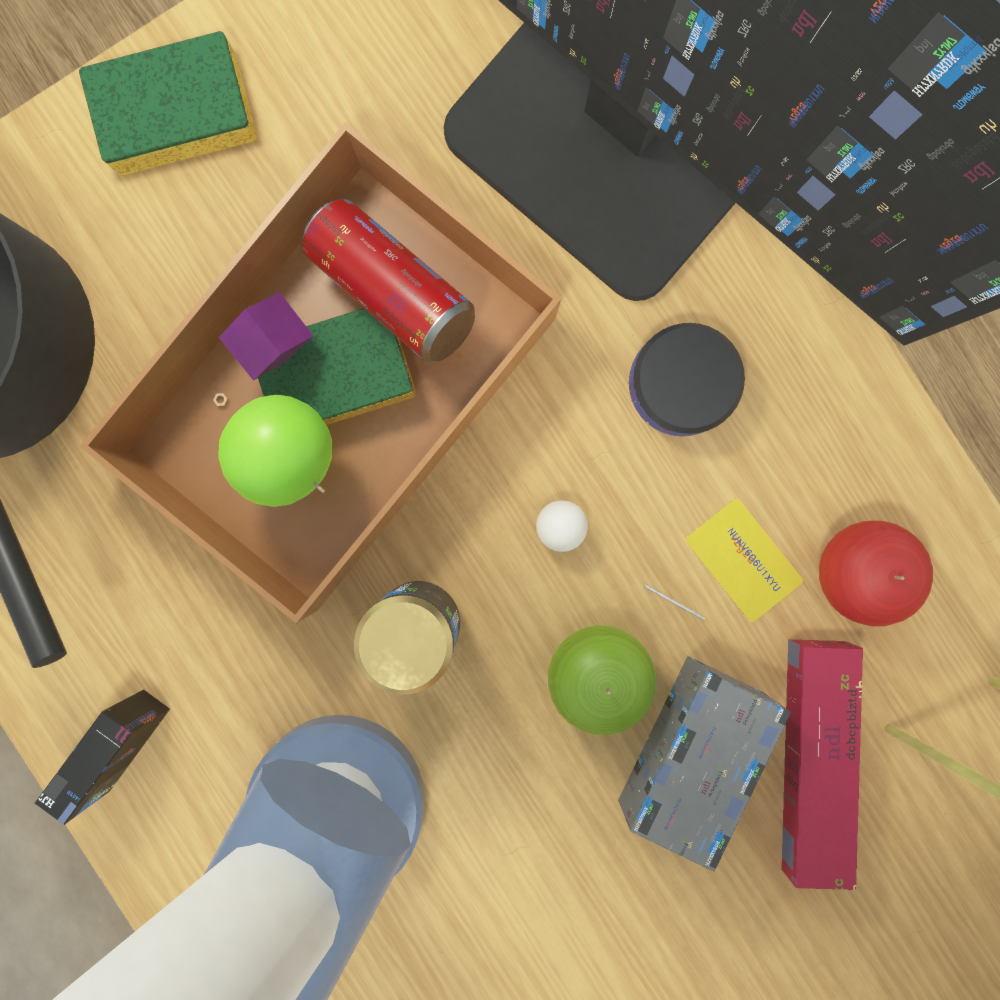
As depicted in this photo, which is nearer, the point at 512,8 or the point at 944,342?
the point at 512,8

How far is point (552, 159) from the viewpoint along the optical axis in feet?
2.325

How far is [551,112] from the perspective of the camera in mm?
709

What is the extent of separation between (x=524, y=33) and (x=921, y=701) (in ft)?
2.022

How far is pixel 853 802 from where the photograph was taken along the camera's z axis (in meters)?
0.680

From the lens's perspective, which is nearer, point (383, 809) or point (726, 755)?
point (383, 809)

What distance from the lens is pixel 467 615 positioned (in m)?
0.717

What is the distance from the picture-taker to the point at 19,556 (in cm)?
59.2

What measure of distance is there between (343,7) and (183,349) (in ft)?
1.008

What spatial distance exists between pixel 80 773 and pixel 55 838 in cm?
41.5

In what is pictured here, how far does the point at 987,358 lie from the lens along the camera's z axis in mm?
1328

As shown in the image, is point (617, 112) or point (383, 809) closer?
point (383, 809)

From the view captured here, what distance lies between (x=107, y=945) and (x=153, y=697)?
41.2 centimetres

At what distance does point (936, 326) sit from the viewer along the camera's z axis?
22.73 inches

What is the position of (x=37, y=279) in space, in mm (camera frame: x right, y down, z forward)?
(-325, -155, 632)

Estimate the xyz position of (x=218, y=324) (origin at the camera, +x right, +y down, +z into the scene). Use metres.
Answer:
(-0.216, -0.135, 0.690)

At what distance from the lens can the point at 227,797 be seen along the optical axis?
2.351 ft
